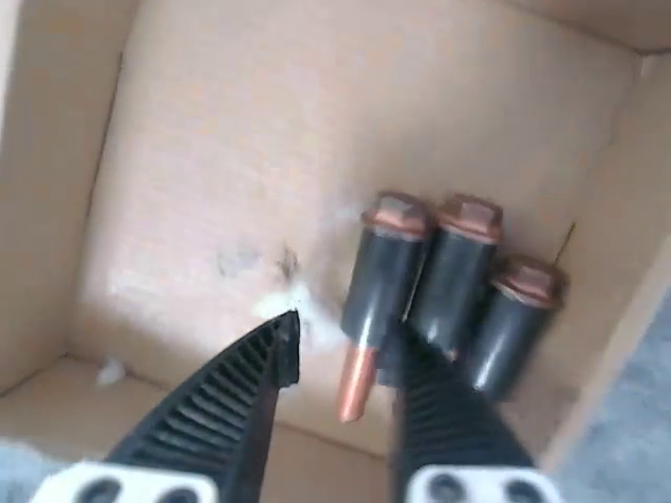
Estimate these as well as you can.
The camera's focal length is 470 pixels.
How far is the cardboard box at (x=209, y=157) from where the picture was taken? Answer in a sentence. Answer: It's about 15.1 cm away.
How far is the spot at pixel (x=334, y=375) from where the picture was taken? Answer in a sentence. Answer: It's about 16.3 cm away.
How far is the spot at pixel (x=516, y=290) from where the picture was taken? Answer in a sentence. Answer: It's about 13.2 cm away.
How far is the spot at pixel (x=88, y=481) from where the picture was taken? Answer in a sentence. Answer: It's about 7.2 cm away.
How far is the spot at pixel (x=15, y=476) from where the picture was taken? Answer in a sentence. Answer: It's about 17.3 cm away.
